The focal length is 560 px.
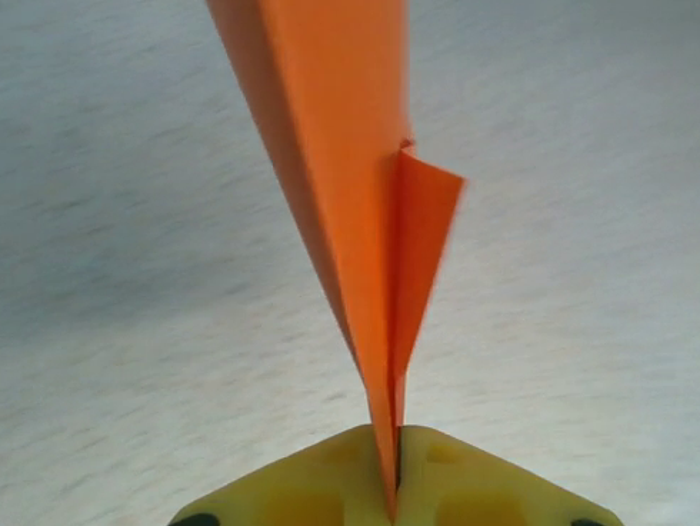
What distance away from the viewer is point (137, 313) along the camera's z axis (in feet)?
0.904

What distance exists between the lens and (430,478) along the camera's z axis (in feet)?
0.243

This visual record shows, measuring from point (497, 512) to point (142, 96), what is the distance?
0.295m

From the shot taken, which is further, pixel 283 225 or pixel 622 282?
pixel 622 282

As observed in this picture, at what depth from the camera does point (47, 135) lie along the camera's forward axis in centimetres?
28.8

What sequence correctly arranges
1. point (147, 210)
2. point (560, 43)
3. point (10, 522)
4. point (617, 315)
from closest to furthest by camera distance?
point (10, 522), point (147, 210), point (617, 315), point (560, 43)

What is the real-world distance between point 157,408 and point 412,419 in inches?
4.91

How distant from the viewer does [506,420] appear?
30.0 cm

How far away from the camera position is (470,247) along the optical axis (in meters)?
0.322

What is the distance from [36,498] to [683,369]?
1.160 ft

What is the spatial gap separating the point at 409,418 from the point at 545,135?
0.662ft

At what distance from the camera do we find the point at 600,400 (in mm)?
315

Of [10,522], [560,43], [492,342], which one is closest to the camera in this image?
[10,522]

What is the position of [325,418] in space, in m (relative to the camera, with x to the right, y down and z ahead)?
(-0.012, 0.077, 0.281)

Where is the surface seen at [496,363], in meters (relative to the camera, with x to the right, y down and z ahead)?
(0.082, 0.056, 0.308)

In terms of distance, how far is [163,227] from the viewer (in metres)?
0.289

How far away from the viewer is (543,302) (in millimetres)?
323

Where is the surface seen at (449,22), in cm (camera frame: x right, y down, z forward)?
(6.6, -16.0, 36.1)

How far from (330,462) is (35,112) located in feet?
0.933

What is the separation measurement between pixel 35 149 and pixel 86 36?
0.071 meters

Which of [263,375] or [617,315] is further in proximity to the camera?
[617,315]

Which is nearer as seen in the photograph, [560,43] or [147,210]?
[147,210]

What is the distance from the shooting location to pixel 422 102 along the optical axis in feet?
1.117
